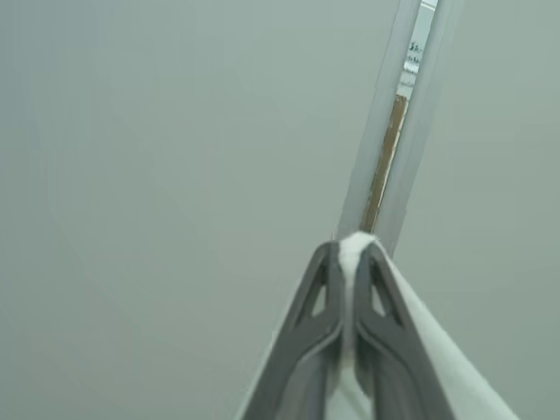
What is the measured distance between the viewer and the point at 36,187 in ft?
1.944

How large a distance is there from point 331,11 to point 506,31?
0.261 meters

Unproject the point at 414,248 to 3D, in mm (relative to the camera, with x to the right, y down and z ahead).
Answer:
(194, 55, 649)

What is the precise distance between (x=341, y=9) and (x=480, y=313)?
1.570 feet

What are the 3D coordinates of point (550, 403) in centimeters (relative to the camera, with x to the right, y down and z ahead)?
(43.5, 31.2, 68.6)

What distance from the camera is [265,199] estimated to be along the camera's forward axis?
0.629 meters

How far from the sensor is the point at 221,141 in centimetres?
61.8

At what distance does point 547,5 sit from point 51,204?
73.8 centimetres

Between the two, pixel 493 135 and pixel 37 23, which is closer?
pixel 37 23

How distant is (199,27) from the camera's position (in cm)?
60.6

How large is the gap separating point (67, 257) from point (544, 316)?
68.8cm

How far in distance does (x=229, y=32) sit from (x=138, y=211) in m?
0.256

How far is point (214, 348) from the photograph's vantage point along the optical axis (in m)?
0.629

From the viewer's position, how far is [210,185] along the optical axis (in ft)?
2.029

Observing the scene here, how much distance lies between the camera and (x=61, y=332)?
60.4 cm

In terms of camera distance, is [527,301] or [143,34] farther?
[527,301]

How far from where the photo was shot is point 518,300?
0.671 m

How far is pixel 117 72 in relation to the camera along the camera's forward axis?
59.8 cm

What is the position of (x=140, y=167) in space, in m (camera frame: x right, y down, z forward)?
(-0.173, -0.054, 0.607)

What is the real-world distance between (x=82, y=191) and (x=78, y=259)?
0.280 feet

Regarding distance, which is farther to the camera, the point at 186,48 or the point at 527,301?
the point at 527,301
